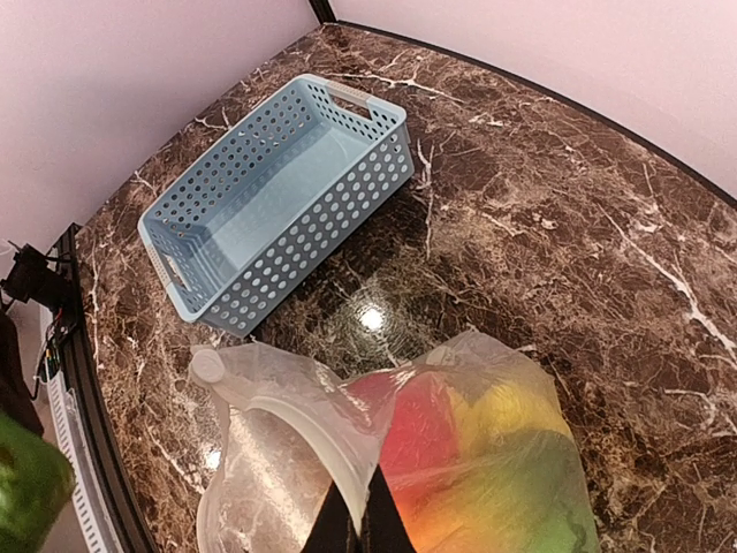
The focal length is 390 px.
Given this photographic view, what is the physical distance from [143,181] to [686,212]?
2.710 feet

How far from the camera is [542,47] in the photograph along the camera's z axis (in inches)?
16.11

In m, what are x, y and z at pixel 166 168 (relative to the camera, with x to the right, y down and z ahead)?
(-0.347, -0.197, 0.641)

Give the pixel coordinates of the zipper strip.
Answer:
(305, 418)

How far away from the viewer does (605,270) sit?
31.4cm

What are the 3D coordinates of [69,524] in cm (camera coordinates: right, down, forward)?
(-38.8, 33.2, 35.9)

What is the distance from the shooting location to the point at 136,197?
63.4cm

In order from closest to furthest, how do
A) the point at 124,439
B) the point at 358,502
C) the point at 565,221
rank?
1. the point at 358,502
2. the point at 565,221
3. the point at 124,439

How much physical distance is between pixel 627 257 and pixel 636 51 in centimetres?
22.8

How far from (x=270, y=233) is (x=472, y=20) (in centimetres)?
41.6

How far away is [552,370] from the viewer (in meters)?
0.293

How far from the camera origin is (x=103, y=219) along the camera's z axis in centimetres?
64.9

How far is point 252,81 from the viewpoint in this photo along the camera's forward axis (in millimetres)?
688

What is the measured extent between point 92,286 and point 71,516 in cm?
36.7

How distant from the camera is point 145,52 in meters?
0.591

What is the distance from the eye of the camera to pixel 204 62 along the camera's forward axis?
67.9cm

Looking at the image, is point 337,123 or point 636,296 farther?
point 337,123

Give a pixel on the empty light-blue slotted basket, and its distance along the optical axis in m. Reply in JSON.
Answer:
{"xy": [278, 196], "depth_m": 0.489}

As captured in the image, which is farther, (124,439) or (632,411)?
(124,439)
